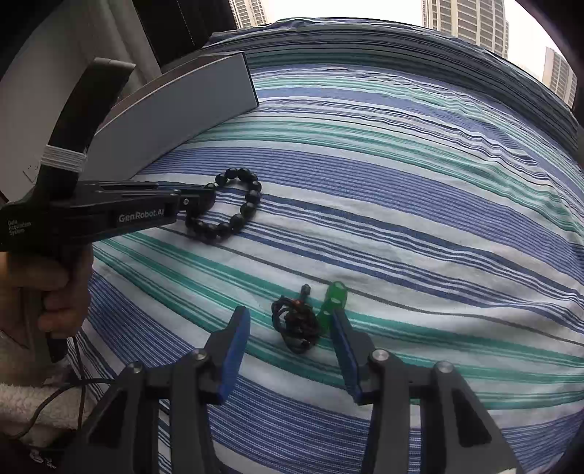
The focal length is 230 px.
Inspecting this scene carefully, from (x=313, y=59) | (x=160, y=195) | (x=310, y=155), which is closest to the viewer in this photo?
(x=160, y=195)

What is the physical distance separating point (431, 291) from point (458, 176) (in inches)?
5.30

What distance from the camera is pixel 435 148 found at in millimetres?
192

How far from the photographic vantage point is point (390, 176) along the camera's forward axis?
0.592 feet

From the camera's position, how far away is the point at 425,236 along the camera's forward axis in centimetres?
14.5

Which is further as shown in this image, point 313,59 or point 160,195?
point 313,59

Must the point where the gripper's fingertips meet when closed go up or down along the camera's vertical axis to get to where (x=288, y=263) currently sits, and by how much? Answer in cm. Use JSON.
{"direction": "up", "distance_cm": 2.8}

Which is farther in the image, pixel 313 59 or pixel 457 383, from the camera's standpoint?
pixel 313 59

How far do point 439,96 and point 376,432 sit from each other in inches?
18.51

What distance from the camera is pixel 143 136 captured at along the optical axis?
24.1 cm

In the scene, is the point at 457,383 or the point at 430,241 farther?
the point at 430,241

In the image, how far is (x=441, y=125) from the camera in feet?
0.707

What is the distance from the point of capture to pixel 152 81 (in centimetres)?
35.6

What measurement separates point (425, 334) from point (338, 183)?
138 millimetres

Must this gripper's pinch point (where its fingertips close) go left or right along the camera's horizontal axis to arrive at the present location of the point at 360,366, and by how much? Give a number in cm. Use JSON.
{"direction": "right", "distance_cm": 2.6}

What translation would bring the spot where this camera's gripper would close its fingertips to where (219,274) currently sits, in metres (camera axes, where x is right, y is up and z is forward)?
(-0.052, 0.020, 0.031)

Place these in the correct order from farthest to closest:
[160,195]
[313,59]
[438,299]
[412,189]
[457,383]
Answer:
1. [313,59]
2. [412,189]
3. [160,195]
4. [438,299]
5. [457,383]

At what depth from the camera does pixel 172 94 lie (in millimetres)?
220

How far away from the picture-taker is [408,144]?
20.1cm

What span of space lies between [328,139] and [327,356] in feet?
0.696

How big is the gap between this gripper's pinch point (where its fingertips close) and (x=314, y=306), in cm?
1.7

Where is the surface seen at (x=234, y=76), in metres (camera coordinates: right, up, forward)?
(-0.078, 0.251, 0.243)

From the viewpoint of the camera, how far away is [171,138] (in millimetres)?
269

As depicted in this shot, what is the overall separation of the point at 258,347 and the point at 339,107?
0.307 meters

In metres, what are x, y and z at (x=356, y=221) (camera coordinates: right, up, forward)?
(0.051, 0.022, 0.162)

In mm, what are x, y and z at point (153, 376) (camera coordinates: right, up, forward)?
(-54, -50, 67)

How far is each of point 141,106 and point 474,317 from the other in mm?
413
